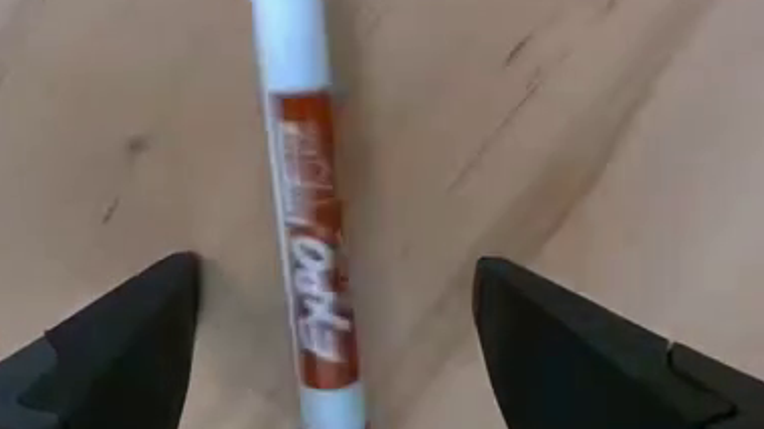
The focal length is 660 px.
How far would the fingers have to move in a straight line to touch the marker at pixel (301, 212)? approximately 2 cm
